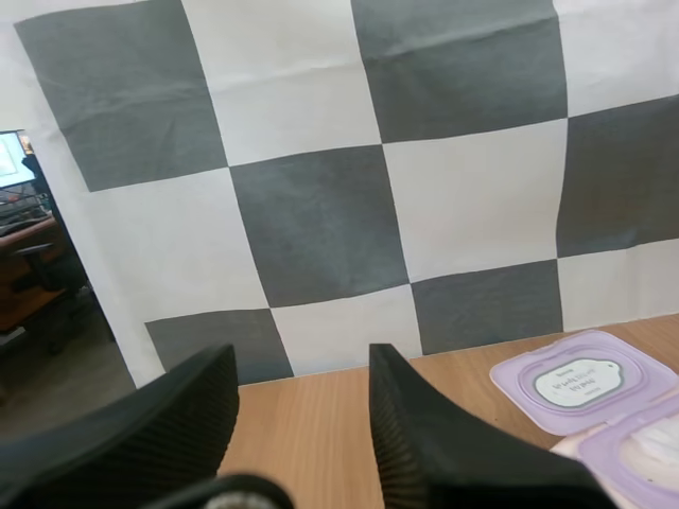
Q1. What is the distance between the camera and the lid @ [578, 380]? Report lengths in cm.
A1. 27.9

Q2. Give the 3D distance separating point [363, 82] and the lid @ [578, 380]. Report lengths in cm.
A2. 28.2

Q3. In this picture, how far from the camera is point [363, 82]? Report lengths in cm.
A3. 35.0

